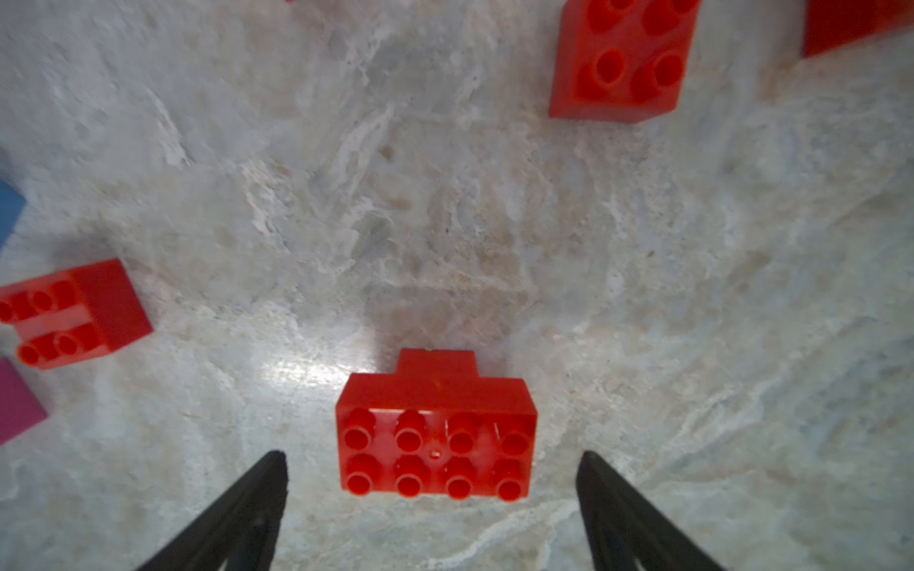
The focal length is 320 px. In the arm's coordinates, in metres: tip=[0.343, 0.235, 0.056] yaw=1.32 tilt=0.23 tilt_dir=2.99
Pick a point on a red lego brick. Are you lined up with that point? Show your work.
Red lego brick: pixel (436, 429)
Spot straight below the gripper: (440, 451)
Gap right in the picture: about -0.001 m
Gap up in the picture: about 0.007 m
Picture right, in the arm's axes = (cos(yaw), sin(yaw)) = (cos(1.32), sin(1.32)) = (0.248, 0.969)
Picture up, in the arm's axes = (-sin(yaw), cos(yaw)) = (-0.969, 0.248)
Move = gap right * picture right + gap up * picture up = -0.001 * (0.248, 0.969) + 0.007 * (-0.969, 0.248) = (-0.007, 0.001) m
Target = tip + move = (0.343, 0.235) + (-0.007, 0.001) = (0.336, 0.236) m
Distance to move = sqrt((-0.007)^2 + 0.001^2) = 0.007 m
Lined up (within 0.02 m)? 0.007 < 0.02, so yes
